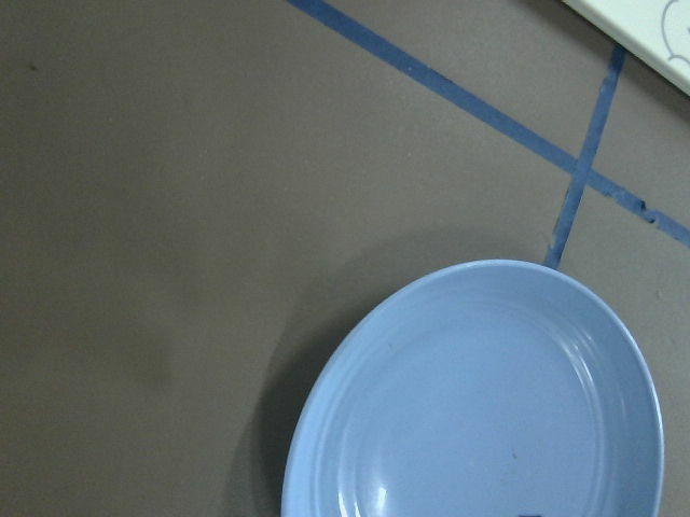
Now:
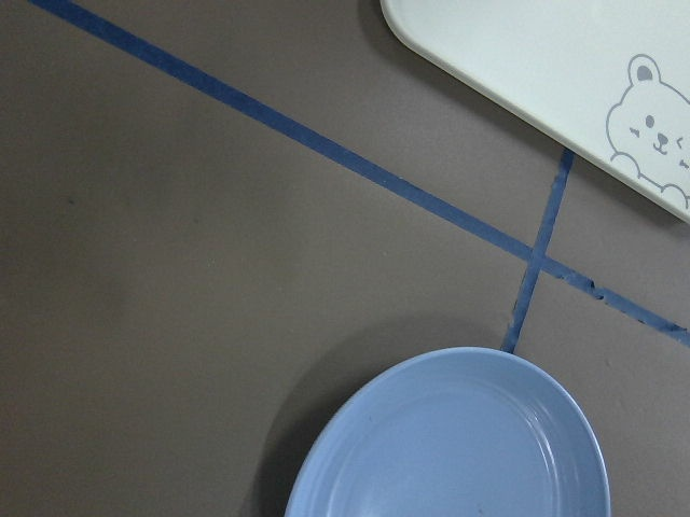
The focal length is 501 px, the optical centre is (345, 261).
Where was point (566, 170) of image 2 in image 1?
[616, 72]
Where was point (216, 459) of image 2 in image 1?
[210, 383]
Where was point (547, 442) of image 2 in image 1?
[591, 379]
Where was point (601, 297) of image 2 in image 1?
[652, 221]
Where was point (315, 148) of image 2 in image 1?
[328, 23]
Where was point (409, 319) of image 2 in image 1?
[436, 232]
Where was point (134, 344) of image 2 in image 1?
[111, 243]
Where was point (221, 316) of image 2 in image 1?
[216, 215]
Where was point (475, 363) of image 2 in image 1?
[514, 282]
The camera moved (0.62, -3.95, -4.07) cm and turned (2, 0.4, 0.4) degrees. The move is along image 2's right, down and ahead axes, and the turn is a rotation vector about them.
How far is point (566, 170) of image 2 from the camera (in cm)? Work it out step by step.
Same point in image 1: (616, 72)
Lens distortion: small
With the camera's turn undone = (616, 72) rotated by (-2, -0.4, -0.4) degrees = (607, 91)
Parallax in y = 91 − 170 = -79 px
Pixels from centre = 91 − 261 = -170 px
Depth = (focal length × move down − pixels from centre × move ahead) / parallax = (501 × (-3.95) − (-170) × (-4.07)) / (-79) = (-1978.95 − 691.9) / (-79) = -2670.85 / (-79) = 33.8 cm
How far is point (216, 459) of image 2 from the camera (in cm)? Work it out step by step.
Same point in image 1: (210, 383)
Lens distortion: small
With the camera's turn undone = (210, 383) rotated by (-2, -0.4, -0.4) degrees = (206, 403)
Parallax in y = 403 − 459 = -56 px
Pixels from centre = 403 − 261 = 142 px
Depth = (focal length × move down − pixels from centre × move ahead) / parallax = (501 × (-3.95) − 142 × (-4.07)) / (-56) = (-1978.95 − (-577.94)) / (-56) = -1401.01 / (-56) = 25.0 cm
